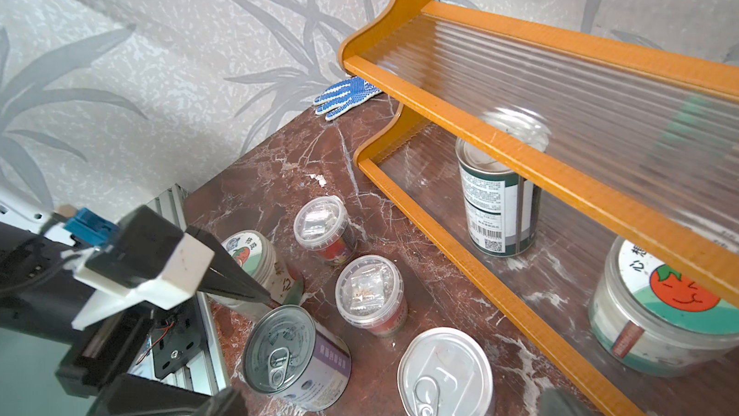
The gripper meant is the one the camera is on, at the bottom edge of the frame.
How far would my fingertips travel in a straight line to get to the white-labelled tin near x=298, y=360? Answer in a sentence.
The gap between the jaw tips and the white-labelled tin near x=298, y=360 is about 20.8 centimeters.
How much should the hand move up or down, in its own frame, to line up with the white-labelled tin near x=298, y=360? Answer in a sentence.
The TCP, moving up or down in the gripper's frame to center on the white-labelled tin near x=298, y=360, needs to go 13.6 centimeters down.
